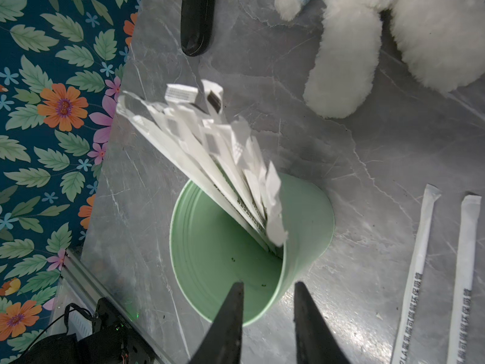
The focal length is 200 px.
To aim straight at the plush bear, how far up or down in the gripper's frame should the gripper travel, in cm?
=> Nudge it 11.1 cm up.
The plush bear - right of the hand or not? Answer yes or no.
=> yes
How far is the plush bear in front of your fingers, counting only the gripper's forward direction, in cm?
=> 14.5 cm in the pointing direction.
